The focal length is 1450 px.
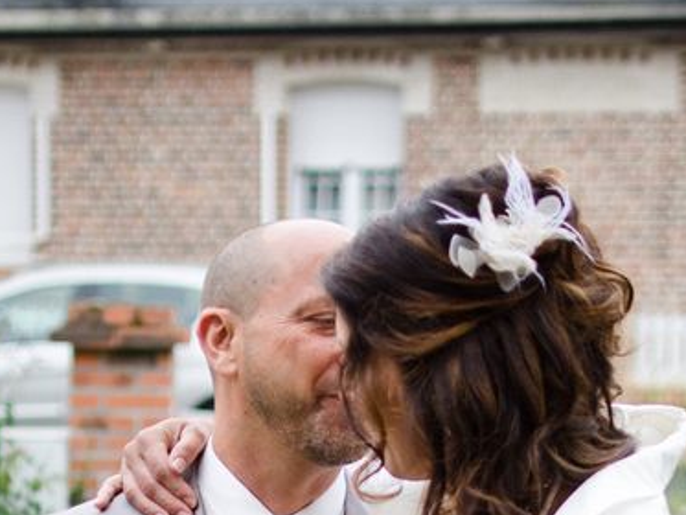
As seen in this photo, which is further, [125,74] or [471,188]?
[125,74]

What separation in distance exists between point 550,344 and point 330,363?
0.69m

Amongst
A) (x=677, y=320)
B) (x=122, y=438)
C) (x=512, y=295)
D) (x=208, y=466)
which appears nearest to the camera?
(x=512, y=295)

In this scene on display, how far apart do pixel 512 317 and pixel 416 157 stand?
12.5 metres

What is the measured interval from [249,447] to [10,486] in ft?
9.59

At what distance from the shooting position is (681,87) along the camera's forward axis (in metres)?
13.8

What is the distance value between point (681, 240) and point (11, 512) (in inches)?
384

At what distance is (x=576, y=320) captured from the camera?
189cm

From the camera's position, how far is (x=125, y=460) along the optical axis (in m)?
2.58

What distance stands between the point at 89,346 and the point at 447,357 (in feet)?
12.7

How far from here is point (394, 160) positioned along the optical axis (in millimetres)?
14509

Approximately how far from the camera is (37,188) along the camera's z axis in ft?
48.6

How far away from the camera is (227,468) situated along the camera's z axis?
255 centimetres

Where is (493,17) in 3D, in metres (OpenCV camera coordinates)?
(1.42, -2.25, 13.59)

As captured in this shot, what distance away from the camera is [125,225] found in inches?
578

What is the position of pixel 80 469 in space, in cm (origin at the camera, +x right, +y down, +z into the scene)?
(-101, 82, 561)

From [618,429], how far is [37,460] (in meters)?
4.02

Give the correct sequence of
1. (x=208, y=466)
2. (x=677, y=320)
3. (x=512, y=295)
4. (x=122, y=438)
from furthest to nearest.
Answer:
(x=677, y=320) → (x=122, y=438) → (x=208, y=466) → (x=512, y=295)

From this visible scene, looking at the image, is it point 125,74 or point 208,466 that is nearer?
point 208,466

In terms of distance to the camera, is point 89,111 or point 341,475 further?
point 89,111

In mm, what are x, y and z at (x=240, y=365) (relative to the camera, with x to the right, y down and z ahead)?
(-180, 188, 2539)

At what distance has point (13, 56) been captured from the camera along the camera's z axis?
14816 millimetres

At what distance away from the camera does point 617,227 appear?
13875mm
